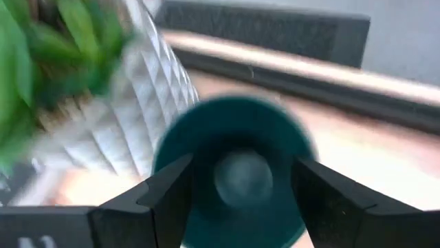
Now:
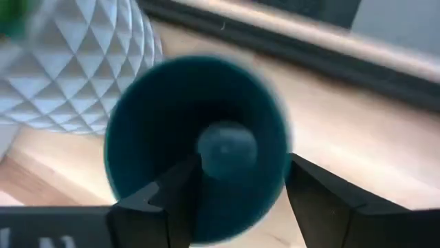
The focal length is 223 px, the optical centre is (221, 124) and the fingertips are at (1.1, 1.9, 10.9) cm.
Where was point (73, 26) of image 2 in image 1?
[143, 85]
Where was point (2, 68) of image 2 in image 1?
[91, 123]
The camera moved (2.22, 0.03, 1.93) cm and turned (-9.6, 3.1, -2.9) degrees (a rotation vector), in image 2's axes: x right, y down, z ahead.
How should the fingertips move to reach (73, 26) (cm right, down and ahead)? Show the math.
In image 1: (143, 85)
Lens distortion: small
With the camera's turn undone = (143, 85) rotated by (9.6, -3.1, 2.9) degrees = (128, 39)
Shift in x = 128 - 73 = 55 px
Pixels from centre = 128 - 221 = -93 px
Depth = (focal length * move right - pixels from centre * move ahead) / shift = (223 * 2.22 - (-93) * 1.93) / 55 = (495.06 - (-179.49)) / 55 = 674.55 / 55 = 12.3 cm
Right of the camera = (x - centre x) * depth / focal length = (73 - 221) * 12.3 / 223 = -8.2 cm
Down from the camera = (y - centre y) * depth / focal length = (26 - 124) * 12.3 / 223 = -5.4 cm
From the fingertips = (right, down, depth) - fingertips = (-8.2, -5.4, 12.3) - (1.1, 1.9, 10.9) = (-9.3, -7.3, 1.4) cm
Between the fingers? no
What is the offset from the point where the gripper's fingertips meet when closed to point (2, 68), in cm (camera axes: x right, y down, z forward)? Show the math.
In image 1: (91, 123)
Lens distortion: small
With the camera's turn undone = (91, 123) rotated by (9.6, -3.1, 2.9) degrees = (73, 77)
Shift in x = 73 - 2 = 71 px
Pixels from centre = 73 - 221 = -148 px
Depth = (focal length * move right - pixels from centre * move ahead) / shift = (223 * 2.22 - (-148) * 1.93) / 71 = (495.06 - (-285.64)) / 71 = 780.7 / 71 = 11.0 cm
Right of the camera = (x - centre x) * depth / focal length = (2 - 221) * 11.0 / 223 = -10.8 cm
Down from the camera = (y - centre y) * depth / focal length = (68 - 124) * 11.0 / 223 = -2.8 cm
From the fingertips = (right, down, depth) - fingertips = (-10.8, -2.8, 11.0) - (1.1, 1.9, 10.9) = (-11.9, -4.7, 0.1) cm
Between the fingers? no
